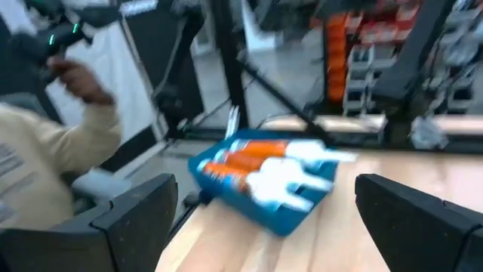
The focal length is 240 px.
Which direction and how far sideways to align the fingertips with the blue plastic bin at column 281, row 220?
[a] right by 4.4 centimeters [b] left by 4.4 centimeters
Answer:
[a] right by 4.4 centimeters
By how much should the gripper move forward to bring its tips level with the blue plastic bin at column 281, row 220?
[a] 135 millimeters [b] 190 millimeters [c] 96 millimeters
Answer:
[b] 190 millimeters
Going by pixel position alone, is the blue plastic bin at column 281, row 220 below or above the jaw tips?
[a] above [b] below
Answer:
[b] below
